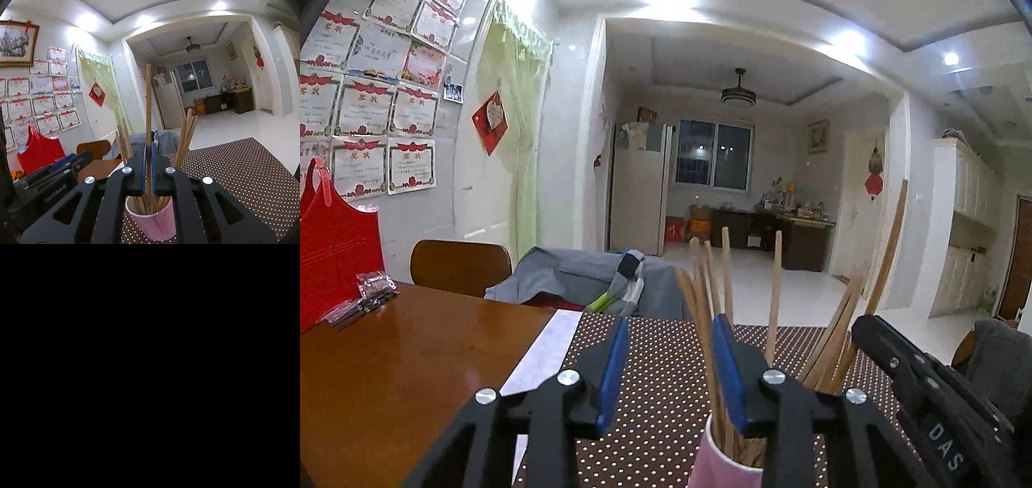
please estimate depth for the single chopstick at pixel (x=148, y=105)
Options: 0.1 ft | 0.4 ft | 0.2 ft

0.4 ft

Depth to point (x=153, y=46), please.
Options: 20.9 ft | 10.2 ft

10.2 ft

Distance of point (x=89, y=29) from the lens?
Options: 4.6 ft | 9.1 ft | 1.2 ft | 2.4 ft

4.6 ft

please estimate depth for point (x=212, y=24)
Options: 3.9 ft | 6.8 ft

6.8 ft

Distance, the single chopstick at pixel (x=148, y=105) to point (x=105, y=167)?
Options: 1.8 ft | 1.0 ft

1.8 ft

